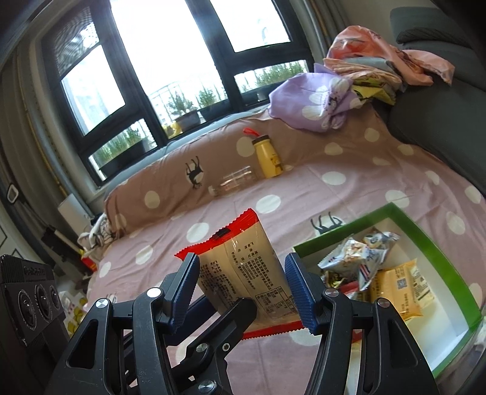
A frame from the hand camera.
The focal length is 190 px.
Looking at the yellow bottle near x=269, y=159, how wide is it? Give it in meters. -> 0.064 meters
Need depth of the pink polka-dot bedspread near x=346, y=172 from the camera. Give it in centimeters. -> 47.5 centimeters
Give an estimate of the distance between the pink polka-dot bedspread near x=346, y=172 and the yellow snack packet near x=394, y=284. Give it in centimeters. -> 38.5 centimeters
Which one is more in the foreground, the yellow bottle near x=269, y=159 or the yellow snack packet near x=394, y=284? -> The yellow snack packet
